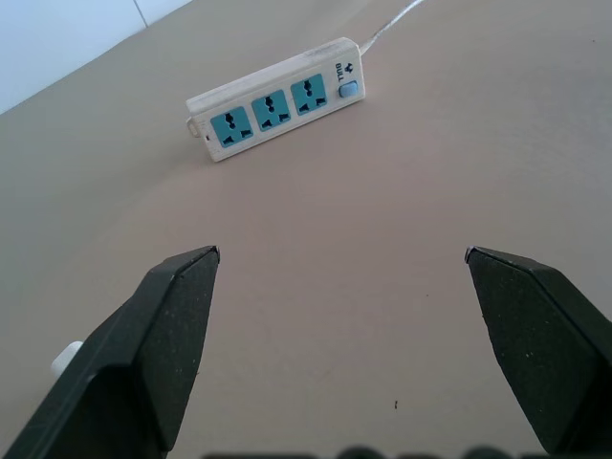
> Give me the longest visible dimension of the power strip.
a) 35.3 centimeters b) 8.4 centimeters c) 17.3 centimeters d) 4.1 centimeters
c
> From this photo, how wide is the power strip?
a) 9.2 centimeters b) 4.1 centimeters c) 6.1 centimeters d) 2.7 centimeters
c
